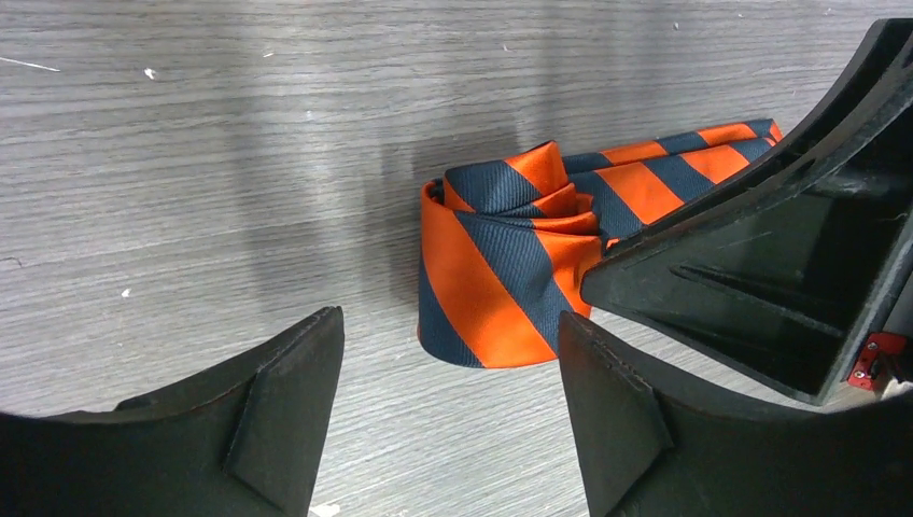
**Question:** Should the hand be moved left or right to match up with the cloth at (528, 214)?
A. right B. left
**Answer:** A.

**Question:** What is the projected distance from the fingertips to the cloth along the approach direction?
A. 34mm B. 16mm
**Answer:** A.

